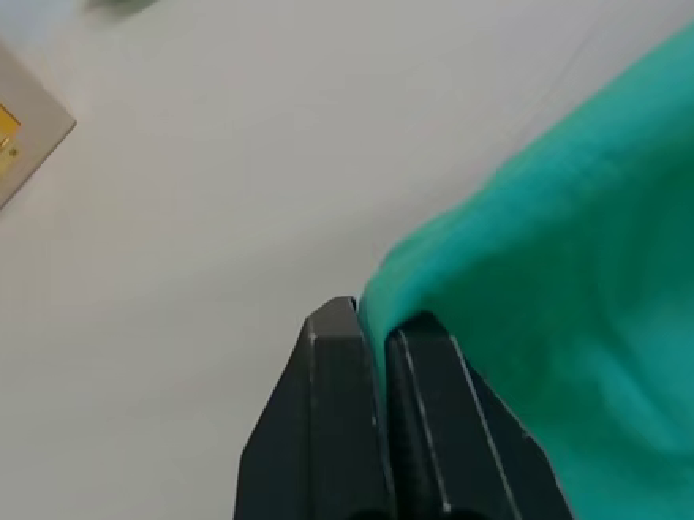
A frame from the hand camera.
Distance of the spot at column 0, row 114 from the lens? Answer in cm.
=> approx. 33.5 cm
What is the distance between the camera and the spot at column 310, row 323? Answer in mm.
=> approx. 79 mm
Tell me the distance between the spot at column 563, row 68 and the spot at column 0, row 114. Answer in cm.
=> approx. 29.3 cm
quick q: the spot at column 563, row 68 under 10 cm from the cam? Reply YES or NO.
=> NO
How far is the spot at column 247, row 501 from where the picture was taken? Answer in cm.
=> approx. 6.0 cm
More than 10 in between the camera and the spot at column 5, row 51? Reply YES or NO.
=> YES
